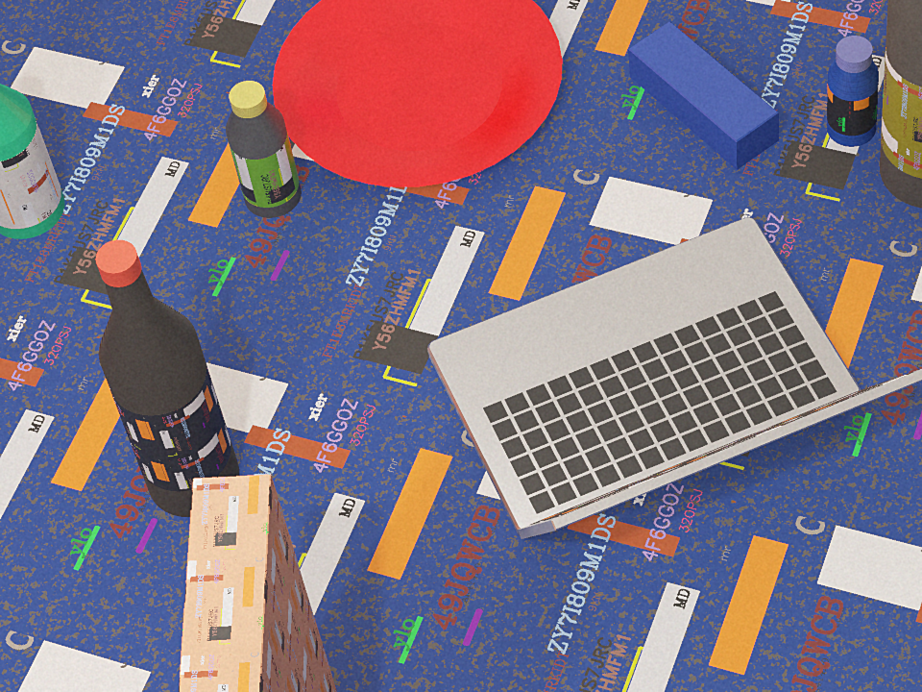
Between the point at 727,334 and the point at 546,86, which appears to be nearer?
the point at 727,334

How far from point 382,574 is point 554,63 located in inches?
20.48

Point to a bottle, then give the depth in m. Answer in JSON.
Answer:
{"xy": [852, 93], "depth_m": 2.176}

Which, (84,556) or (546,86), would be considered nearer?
(84,556)

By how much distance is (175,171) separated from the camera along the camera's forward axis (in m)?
2.294

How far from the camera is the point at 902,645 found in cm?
195.7

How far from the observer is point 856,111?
86.38 inches

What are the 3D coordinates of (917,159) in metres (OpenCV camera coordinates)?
(0.377, -0.154, 2.138)

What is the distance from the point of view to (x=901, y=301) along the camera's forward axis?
2.137m

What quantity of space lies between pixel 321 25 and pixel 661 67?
12.64 inches

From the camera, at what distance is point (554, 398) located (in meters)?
2.102

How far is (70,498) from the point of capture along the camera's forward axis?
2108mm

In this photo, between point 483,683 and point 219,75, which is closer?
point 483,683

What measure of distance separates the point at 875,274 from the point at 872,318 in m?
0.045

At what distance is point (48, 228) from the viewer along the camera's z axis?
226.9cm

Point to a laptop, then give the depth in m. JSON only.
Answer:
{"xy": [644, 377], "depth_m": 2.105}

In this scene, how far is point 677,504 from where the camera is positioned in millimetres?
2047

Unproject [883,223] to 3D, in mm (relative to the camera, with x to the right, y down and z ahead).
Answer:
(356, -103, 2184)

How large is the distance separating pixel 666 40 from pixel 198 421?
1.884ft
